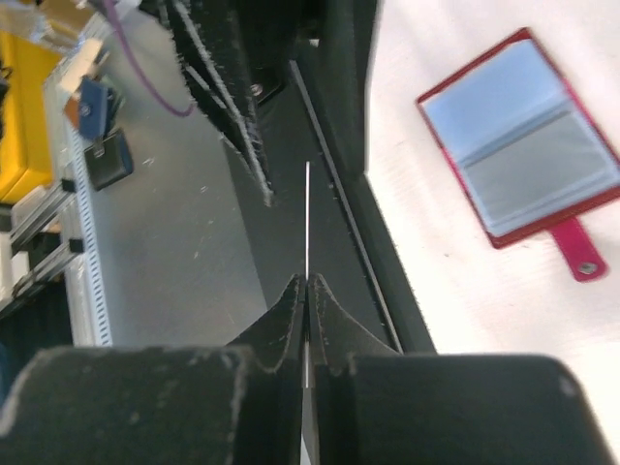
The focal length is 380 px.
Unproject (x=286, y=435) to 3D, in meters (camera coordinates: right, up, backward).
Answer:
(-0.004, -0.032, -0.061)

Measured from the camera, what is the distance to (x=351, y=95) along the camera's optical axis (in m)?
0.164

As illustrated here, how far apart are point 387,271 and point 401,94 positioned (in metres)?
0.173

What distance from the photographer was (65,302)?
74.2cm

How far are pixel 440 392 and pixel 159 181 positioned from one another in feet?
1.956

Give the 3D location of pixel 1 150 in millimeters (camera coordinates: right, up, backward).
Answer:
(-1666, 468, -2013)

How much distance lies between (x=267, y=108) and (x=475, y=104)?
24.1cm

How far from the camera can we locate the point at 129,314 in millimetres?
588

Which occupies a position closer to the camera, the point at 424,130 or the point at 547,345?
the point at 547,345

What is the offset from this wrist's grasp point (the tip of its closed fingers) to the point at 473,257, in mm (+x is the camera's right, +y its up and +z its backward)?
(139, 1, -170)

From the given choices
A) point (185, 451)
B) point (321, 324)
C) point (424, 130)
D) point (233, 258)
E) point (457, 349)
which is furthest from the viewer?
point (233, 258)

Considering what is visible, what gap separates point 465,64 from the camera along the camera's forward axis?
1.098 ft

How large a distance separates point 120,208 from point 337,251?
41.8cm

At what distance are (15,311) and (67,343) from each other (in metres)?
0.231

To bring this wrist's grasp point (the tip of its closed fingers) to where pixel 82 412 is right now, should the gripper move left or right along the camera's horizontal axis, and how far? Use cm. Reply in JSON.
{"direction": "left", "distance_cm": 1.7}

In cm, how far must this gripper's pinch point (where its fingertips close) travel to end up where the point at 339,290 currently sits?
23.9

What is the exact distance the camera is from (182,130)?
549 mm

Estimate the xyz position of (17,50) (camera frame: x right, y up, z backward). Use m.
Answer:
(-1.609, 1.025, -2.057)

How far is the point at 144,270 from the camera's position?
1.881 ft

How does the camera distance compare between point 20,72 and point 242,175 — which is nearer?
point 242,175

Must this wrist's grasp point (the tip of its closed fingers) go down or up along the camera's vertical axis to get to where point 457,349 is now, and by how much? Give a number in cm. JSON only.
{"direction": "down", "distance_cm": 7.8}

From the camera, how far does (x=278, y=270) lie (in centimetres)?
42.9

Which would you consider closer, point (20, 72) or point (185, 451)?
point (185, 451)

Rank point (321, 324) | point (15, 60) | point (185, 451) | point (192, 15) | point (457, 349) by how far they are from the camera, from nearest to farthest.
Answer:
point (185, 451) → point (321, 324) → point (192, 15) → point (457, 349) → point (15, 60)

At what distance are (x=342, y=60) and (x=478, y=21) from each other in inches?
9.57

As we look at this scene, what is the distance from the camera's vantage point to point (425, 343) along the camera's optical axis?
13.30 inches

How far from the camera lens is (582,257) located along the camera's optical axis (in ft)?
0.870
